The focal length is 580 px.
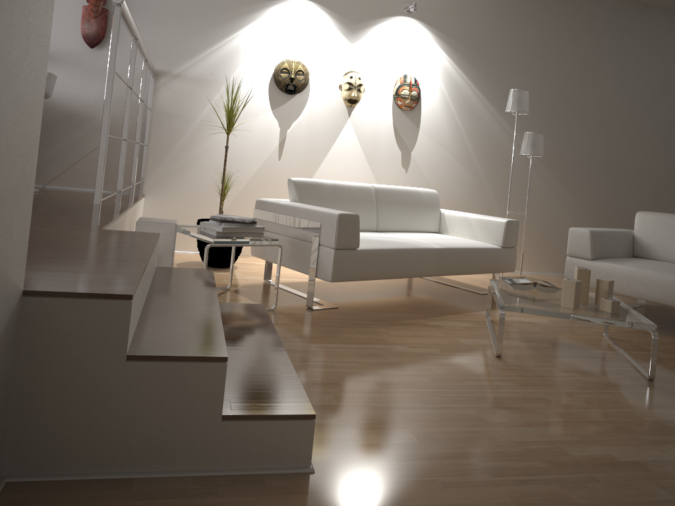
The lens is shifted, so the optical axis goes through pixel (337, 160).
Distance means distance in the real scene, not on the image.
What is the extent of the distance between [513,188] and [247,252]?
2607 mm

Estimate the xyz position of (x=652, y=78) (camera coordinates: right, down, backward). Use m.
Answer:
(3.26, -0.86, -5.97)

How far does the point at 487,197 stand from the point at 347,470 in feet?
13.9

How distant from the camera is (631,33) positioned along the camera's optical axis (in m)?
5.91

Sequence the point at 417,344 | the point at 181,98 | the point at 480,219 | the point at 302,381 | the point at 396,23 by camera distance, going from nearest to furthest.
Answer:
1. the point at 302,381
2. the point at 417,344
3. the point at 480,219
4. the point at 181,98
5. the point at 396,23

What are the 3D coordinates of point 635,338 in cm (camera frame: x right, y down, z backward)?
(176, 105, -341)

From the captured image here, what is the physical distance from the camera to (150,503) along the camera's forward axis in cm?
134

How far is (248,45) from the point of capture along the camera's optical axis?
4978 millimetres

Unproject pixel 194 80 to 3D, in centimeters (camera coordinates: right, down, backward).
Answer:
(-120, -68, -487)

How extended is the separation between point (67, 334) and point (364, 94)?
4.06 meters

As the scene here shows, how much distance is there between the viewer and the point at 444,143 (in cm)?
542

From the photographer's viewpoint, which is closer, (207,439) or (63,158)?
(207,439)

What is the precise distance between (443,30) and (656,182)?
280 centimetres

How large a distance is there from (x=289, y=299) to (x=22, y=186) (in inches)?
94.9

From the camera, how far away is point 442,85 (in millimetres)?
5413

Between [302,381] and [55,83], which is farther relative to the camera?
[55,83]

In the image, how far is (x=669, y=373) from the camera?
2774mm

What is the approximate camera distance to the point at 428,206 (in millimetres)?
4616

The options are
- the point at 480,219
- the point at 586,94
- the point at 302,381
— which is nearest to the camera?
the point at 302,381

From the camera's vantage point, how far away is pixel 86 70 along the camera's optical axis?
466 cm

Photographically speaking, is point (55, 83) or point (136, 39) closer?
point (136, 39)

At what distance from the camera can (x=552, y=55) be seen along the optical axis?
224 inches

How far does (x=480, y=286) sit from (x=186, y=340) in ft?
11.3
